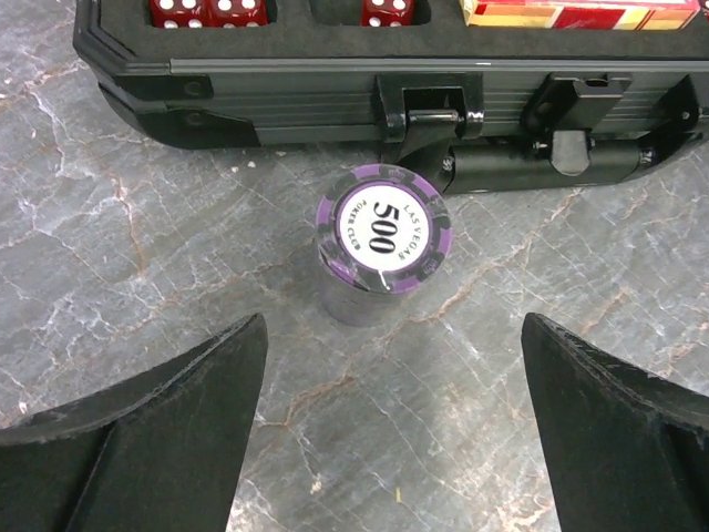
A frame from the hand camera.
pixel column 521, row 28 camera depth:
16.3 cm.
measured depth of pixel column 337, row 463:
18.2 cm.
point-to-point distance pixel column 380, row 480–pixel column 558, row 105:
15.5 cm.
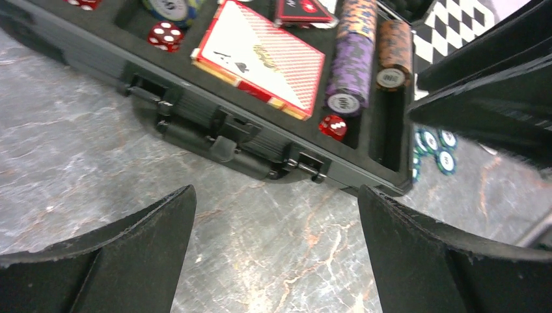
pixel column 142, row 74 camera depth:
17.5 cm.
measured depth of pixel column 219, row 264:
22.6 cm.
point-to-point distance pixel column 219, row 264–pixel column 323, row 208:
11.3 cm.
